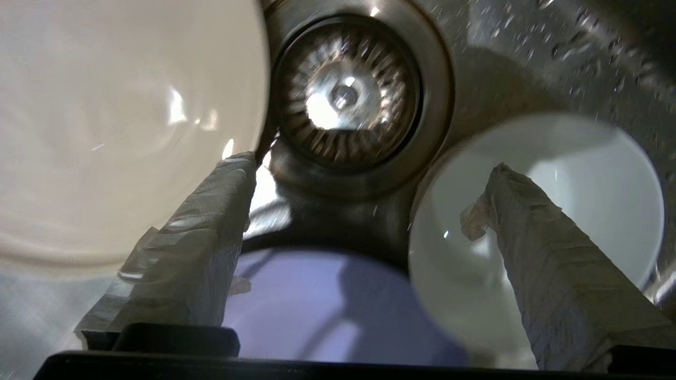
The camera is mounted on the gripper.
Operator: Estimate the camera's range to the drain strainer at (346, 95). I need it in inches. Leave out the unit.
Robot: 7.6
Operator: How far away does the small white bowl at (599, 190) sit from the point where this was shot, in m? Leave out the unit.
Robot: 0.188
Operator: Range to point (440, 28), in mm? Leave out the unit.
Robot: 184
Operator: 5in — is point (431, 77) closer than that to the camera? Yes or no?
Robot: no
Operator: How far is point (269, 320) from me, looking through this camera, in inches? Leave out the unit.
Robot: 7.6
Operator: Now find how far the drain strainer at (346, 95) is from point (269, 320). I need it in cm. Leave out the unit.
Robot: 13.5
